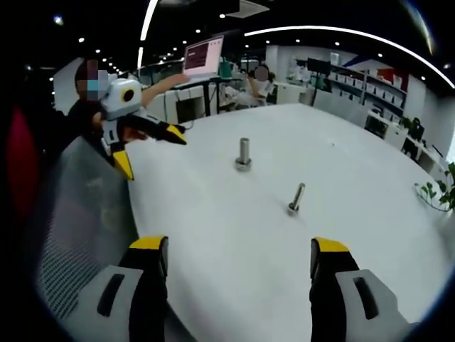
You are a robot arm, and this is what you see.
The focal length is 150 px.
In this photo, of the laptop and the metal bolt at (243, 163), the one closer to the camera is the metal bolt.
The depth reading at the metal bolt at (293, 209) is twenty-two centimetres.
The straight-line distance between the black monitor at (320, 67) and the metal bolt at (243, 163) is three hundred twenty-eight centimetres.
